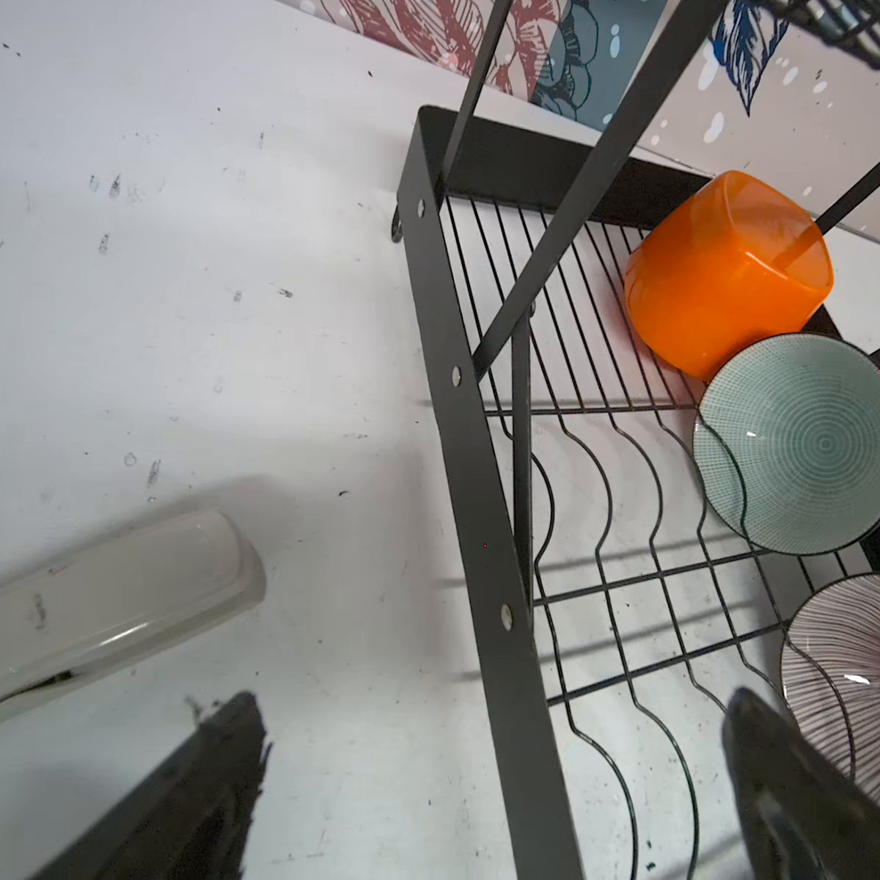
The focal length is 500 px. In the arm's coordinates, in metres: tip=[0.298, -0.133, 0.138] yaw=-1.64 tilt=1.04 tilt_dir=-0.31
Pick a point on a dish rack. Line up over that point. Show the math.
Dish rack: pixel (633, 612)
Spot straight below the gripper: (365, 726)
Gap right in the picture ≈ 0.133 m
Gap up in the picture ≈ 0.048 m
Picture right, in the arm's axes = (cos(yaw), sin(yaw)) = (cos(-1.64), sin(-1.64)) = (-0.069, -0.998)
Picture up, in the arm's axes = (-sin(yaw), cos(yaw)) = (0.998, -0.069)
Move = gap right · picture right + gap up · picture up = 0.133 · (-0.069, -0.998) + 0.048 · (0.998, -0.069) = (0.039, -0.136) m
New position = tip + move = (0.298, -0.133) + (0.039, -0.136) = (0.337, -0.269) m
Length of the move = √(0.039² + (-0.136)²) = 0.141 m
Lined up before the move (within 0.02 m)? 0.141 ≥ 0.02, so no
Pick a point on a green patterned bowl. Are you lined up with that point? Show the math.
Green patterned bowl: pixel (809, 416)
Spot straight below the gripper: (365, 726)
Gap right in the picture ≈ 0.218 m
Gap up in the picture ≈ 0.140 m
Picture right, in the arm's axes = (cos(yaw), sin(yaw)) = (cos(-1.64), sin(-1.64)) = (-0.069, -0.998)
Picture up, in the arm's axes = (-sin(yaw), cos(yaw)) = (0.998, -0.069)
Move = gap right · picture right + gap up · picture up = 0.218 · (-0.069, -0.998) + 0.140 · (0.998, -0.069) = (0.125, -0.227) m
New position = tip + move = (0.298, -0.133) + (0.125, -0.227) = (0.423, -0.360) m
Length of the move = √(0.125² + (-0.227)²) = 0.259 m
Lined up (within 0.02 m)? 0.259 ≥ 0.02, so no
